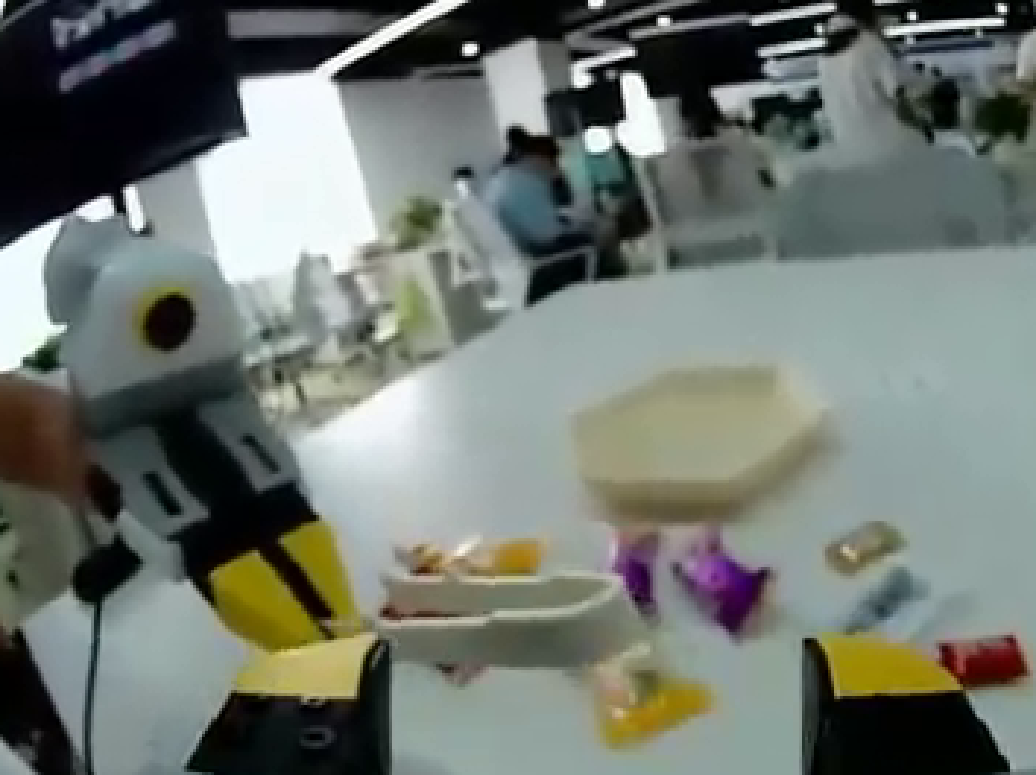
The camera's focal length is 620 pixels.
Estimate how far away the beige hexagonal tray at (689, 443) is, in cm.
50.0
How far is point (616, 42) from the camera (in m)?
5.860
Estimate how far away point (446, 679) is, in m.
0.304
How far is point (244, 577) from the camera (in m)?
0.168
